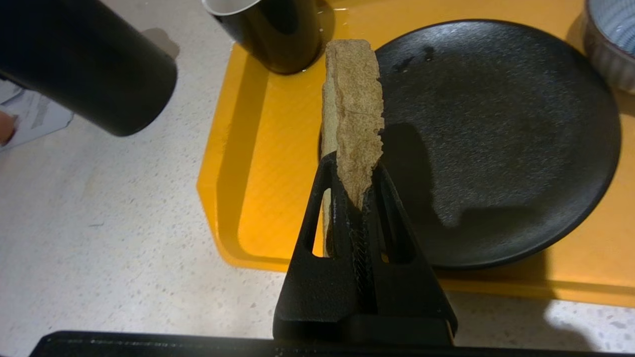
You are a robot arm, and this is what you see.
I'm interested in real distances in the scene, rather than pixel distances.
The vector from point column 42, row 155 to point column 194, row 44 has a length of 276 millimeters.
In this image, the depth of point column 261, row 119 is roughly 324 millimeters.
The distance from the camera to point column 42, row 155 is 453 millimeters.
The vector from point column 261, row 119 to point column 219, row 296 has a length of 170 millimeters.
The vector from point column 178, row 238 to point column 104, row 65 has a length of 205 millimeters.
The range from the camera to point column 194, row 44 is 407 millimeters.
